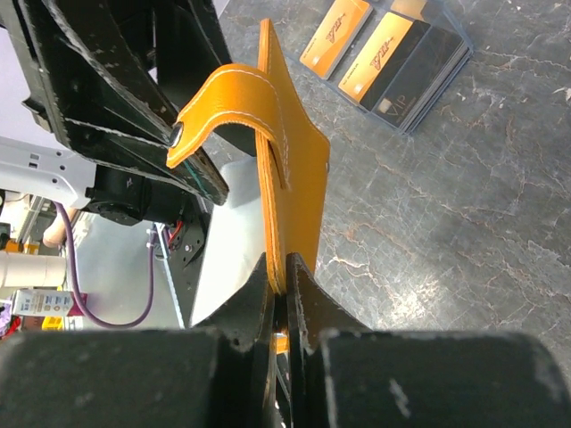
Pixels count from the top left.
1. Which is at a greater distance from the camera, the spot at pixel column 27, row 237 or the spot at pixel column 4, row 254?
The farther one is the spot at pixel column 27, row 237.
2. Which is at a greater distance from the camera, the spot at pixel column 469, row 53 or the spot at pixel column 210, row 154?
The farther one is the spot at pixel column 210, row 154.
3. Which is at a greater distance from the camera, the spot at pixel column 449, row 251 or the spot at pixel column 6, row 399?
The farther one is the spot at pixel column 449, row 251.
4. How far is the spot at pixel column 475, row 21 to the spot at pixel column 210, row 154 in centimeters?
The distance is about 38.2 cm.
